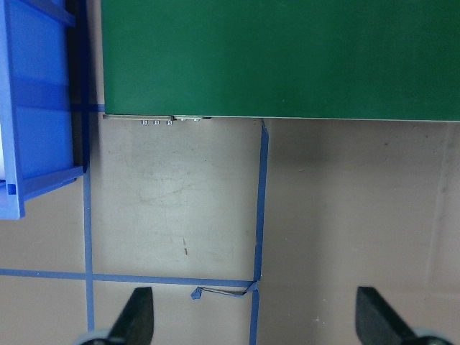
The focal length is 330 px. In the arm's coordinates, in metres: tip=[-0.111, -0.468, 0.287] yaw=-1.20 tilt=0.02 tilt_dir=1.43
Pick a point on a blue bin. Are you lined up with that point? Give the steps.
Blue bin: at (37, 165)
Going straight down, the gripper lands at: (246, 193)
Error right in the image ≈ -0.229 m
Error up in the image ≈ 0.051 m
Image right, in the arm's axes = (cos(yaw), sin(yaw)) = (cos(-1.20), sin(-1.20)) = (0.362, -0.932)
Image up, in the arm's axes = (-sin(yaw), cos(yaw)) = (0.932, 0.362)
Move = error right * image right + error up * image up = -0.229 * (0.362, -0.932) + 0.051 * (0.932, 0.362) = (-0.035, 0.232) m
New position = tip + move = (-0.111, -0.468) + (-0.035, 0.232) = (-0.146, -0.236) m
Distance to move = sqrt((-0.035)^2 + 0.232^2) = 0.235 m
Lined up (within 0.02 m)? 0.235 >= 0.02, so no
